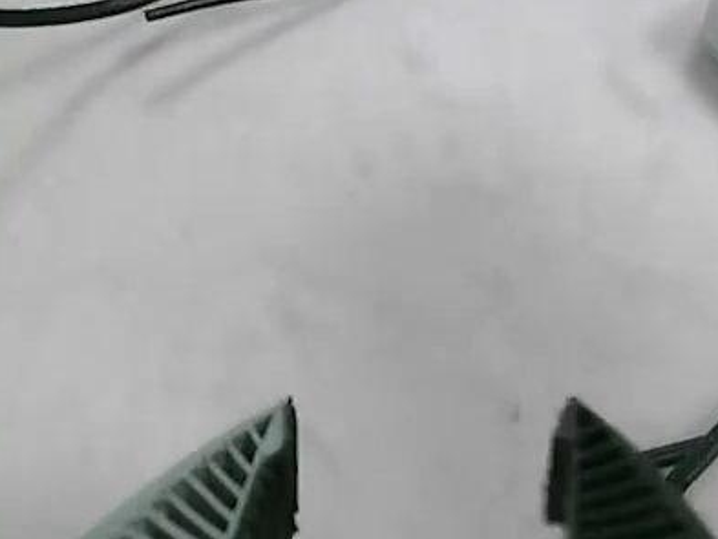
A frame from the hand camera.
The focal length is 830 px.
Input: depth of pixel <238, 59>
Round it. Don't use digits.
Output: nine inches
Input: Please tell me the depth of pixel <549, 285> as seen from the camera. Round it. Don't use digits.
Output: eight inches
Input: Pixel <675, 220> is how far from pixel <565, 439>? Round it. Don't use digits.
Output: four inches
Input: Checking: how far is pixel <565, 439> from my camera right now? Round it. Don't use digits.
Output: five inches
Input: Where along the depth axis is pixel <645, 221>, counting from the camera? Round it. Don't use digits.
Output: eight inches
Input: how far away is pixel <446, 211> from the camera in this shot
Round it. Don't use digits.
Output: eight inches
